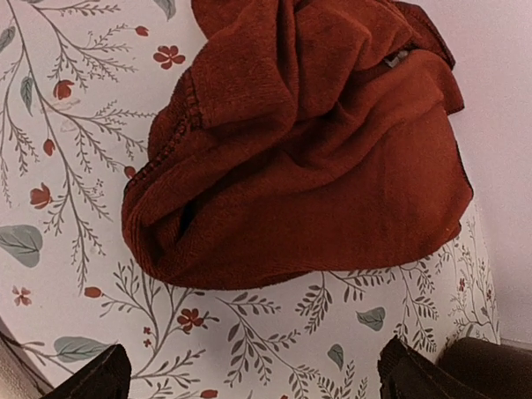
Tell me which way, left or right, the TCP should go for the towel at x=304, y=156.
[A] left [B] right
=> B
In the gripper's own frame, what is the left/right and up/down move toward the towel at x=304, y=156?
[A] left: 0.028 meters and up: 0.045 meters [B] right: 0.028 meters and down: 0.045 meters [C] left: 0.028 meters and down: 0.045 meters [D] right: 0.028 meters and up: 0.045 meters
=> D
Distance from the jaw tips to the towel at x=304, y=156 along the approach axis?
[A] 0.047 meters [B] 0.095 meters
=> B
